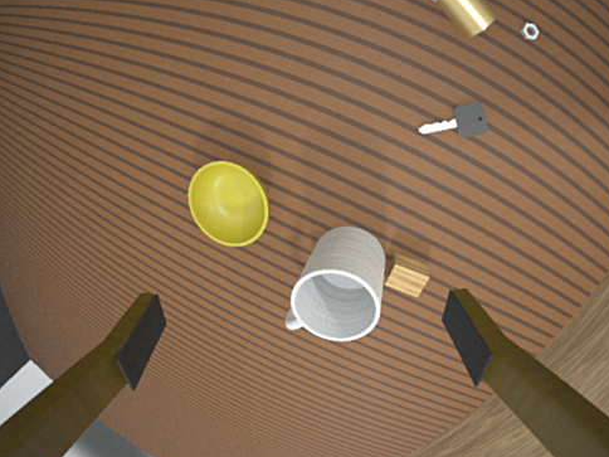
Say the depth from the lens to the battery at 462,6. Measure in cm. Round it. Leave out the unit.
18
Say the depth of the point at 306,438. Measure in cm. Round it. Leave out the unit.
50
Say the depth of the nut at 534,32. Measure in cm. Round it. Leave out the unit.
19
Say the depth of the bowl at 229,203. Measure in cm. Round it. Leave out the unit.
33
